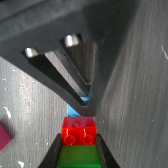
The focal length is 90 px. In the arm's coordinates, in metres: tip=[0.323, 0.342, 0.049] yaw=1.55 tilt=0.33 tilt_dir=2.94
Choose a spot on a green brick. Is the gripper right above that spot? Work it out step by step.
Green brick: at (78, 155)
Going straight down, the gripper lands at: (83, 138)
Error right in the image ≈ -0.005 m
Error up in the image ≈ 0.002 m
Image right, in the arm's axes = (cos(yaw), sin(yaw)) = (cos(1.55), sin(1.55)) = (0.021, 1.000)
Image up, in the arm's axes = (-sin(yaw), cos(yaw)) = (-1.000, 0.021)
Move = error right × image right + error up × image up = -0.005 × (0.021, 1.000) + 0.002 × (-1.000, 0.021) = (-0.002, -0.005) m
Target = tip + move = (0.323, 0.342) + (-0.002, -0.005) = (0.321, 0.337) m
Distance to move = √((-0.002)² + (-0.005)²) = 0.005 m
Lined up (within 0.02 m)? 0.005 < 0.02, so yes
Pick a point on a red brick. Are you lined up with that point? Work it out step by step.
Red brick: at (78, 127)
Going straight down, the gripper lands at: (83, 138)
Error right in the image ≈ -0.004 m
Error up in the image ≈ 0.018 m
Image right, in the arm's axes = (cos(yaw), sin(yaw)) = (cos(1.55), sin(1.55)) = (0.021, 1.000)
Image up, in the arm's axes = (-sin(yaw), cos(yaw)) = (-1.000, 0.021)
Move = error right × image right + error up × image up = -0.004 × (0.021, 1.000) + 0.018 × (-1.000, 0.021) = (-0.018, -0.004) m
Target = tip + move = (0.323, 0.342) + (-0.018, -0.004) = (0.305, 0.338) m
Distance to move = √((-0.018)² + (-0.004)²) = 0.018 m
Lined up (within 0.02 m)? 0.018 < 0.02, so yes
